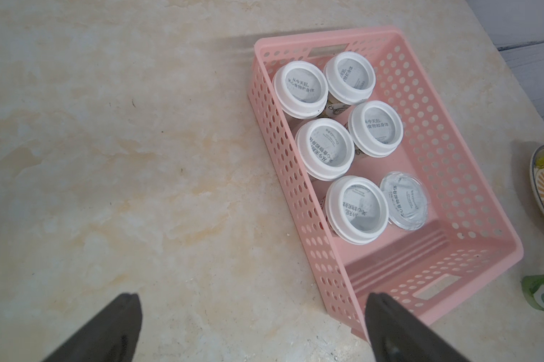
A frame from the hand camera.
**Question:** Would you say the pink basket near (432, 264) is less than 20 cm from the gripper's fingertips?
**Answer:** No

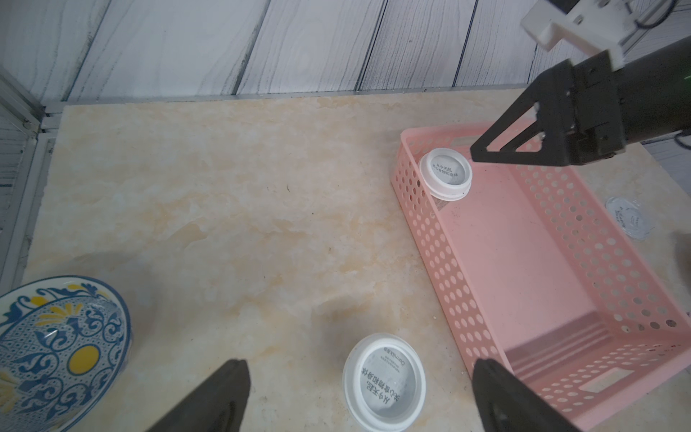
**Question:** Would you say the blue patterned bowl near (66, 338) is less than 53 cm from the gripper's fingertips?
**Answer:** Yes

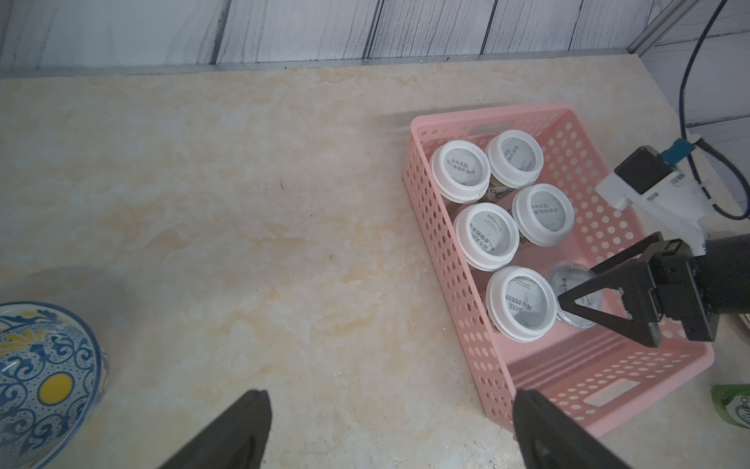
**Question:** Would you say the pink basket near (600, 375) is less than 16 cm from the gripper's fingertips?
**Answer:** No

